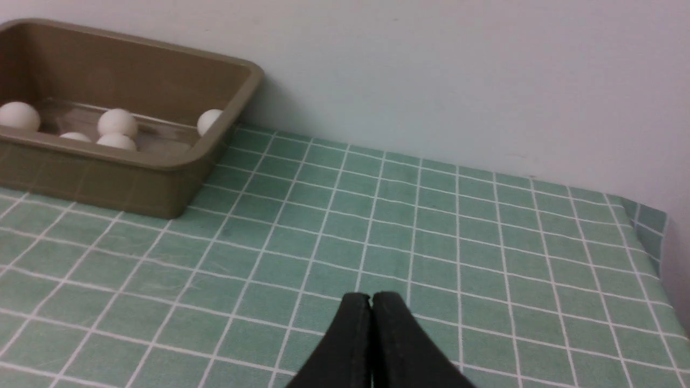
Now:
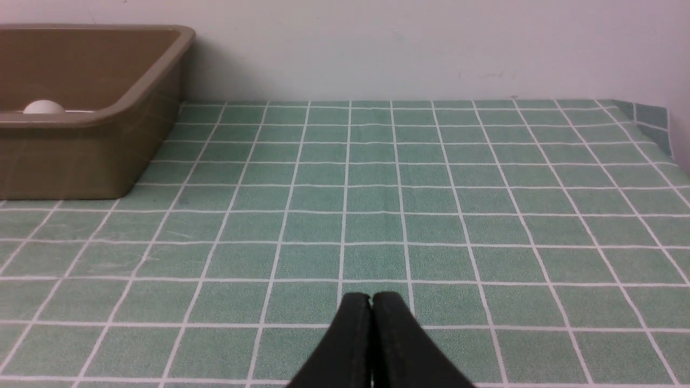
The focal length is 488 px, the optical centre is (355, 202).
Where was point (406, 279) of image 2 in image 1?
hidden
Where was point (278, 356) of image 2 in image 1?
out of view
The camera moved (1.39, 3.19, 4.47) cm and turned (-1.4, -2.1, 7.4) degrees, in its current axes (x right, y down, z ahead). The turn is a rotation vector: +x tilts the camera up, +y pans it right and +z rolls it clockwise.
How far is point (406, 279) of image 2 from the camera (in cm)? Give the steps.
Same point in image 1: hidden, so can't triangulate
Estimated depth ~ 34.0 cm
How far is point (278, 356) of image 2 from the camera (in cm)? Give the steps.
Same point in image 1: out of view, so can't triangulate
Estimated depth ~ 28.9 cm
